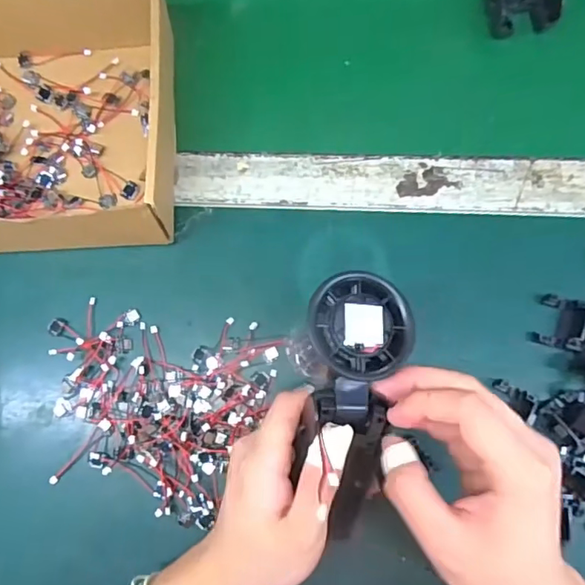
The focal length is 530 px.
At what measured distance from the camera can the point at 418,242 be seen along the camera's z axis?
41.1cm

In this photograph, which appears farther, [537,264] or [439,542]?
[537,264]

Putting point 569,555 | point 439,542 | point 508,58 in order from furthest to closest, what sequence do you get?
point 508,58 > point 569,555 > point 439,542

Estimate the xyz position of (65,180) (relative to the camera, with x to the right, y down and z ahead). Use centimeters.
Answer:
(-17.7, -8.7, 40.4)

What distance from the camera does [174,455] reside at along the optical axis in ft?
1.213

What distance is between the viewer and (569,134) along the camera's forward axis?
0.430 m

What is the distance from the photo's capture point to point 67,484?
0.369 metres

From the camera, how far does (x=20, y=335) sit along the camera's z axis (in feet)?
1.266

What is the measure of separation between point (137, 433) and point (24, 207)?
0.631 ft

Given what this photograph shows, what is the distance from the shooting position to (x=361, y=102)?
0.451m

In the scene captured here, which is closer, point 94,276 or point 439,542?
point 439,542

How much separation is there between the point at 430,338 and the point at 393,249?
0.071 metres

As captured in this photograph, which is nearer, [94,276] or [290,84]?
[94,276]

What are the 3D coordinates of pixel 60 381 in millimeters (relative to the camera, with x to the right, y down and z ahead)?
(-175, 67, 379)

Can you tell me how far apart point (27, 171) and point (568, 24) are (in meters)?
0.425

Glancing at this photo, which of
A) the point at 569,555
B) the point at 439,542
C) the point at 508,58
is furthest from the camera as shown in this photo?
the point at 508,58

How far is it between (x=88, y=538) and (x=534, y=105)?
0.461 m

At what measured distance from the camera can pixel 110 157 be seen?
406 mm

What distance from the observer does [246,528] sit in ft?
0.910

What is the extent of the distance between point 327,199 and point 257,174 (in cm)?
5.6

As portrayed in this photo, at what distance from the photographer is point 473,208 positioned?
41.1 cm

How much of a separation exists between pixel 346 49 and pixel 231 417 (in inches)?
12.03

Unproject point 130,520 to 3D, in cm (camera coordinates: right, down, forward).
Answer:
(-11.7, 16.4, 36.2)
